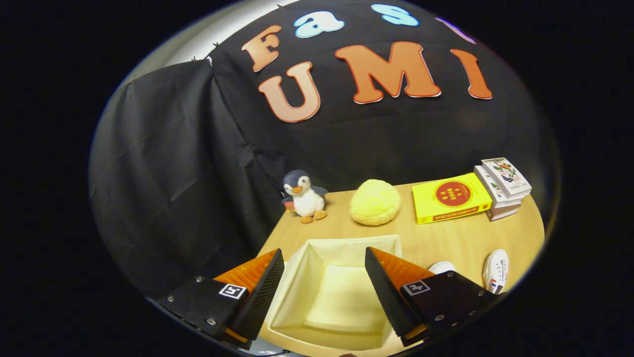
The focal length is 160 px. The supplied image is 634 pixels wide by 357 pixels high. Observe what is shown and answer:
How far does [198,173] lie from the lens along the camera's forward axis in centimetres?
71.3

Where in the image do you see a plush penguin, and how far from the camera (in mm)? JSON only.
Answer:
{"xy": [303, 196], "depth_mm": 587}

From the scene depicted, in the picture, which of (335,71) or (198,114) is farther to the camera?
(198,114)

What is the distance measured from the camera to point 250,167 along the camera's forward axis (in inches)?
37.54

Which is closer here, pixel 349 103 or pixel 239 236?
pixel 349 103

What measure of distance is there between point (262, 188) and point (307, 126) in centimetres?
54.9

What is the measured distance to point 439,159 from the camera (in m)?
0.574

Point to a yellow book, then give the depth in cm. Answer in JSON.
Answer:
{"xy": [450, 197], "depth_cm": 39.6}

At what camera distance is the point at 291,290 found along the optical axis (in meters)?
0.238

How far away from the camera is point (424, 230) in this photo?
40.0 centimetres

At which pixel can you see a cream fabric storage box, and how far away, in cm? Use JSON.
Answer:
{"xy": [297, 277], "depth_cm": 26.7}

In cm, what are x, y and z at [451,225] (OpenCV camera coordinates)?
(39.9, 14.3, 36.3)

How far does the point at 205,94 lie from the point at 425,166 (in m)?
1.318

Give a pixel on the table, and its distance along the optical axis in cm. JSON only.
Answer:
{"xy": [446, 237], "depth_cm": 34.1}

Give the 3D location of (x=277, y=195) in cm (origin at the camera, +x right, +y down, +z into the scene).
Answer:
(-29.8, 7.7, 106.0)

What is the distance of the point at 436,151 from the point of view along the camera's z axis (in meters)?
0.561

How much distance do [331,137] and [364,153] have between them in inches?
6.88

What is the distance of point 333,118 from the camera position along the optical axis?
660mm

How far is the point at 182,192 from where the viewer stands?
61.9cm

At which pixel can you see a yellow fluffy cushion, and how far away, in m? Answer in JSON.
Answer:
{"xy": [374, 202], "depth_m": 0.449}

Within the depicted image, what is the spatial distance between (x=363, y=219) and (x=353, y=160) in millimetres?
383

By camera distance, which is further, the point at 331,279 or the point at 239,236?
the point at 239,236
